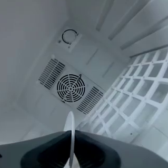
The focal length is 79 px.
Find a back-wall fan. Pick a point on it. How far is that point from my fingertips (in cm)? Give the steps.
Where the fingertips would meet: pixel (69, 129), depth: about 10.7 cm
Back-wall fan: pixel (70, 88), depth: about 22.7 cm
Forward = object depth - fingertip depth = 22.7 - 10.7 = 12.0 cm
Right of the fingertips: about -0.2 cm
Down from the fingertips: about -6.2 cm
Distance = sqrt(forward^2 + right^2 + down^2) = sqrt(12.0^2 + (-0.2)^2 + (-6.2)^2) = 13.5 cm
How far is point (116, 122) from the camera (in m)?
0.114
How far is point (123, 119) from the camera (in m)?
0.104
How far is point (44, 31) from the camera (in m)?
0.161
